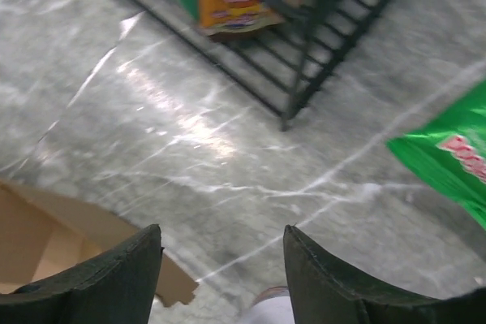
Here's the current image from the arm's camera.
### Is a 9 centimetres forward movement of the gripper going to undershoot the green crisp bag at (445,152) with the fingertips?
No.

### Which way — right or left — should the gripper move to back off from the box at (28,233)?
Right.

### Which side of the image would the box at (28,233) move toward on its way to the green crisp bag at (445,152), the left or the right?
Right.

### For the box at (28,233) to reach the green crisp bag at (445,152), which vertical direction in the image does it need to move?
Up.

